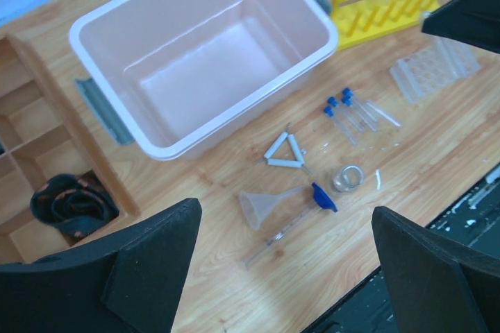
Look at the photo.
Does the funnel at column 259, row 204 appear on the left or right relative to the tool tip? left
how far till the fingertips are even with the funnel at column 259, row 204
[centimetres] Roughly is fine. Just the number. 17
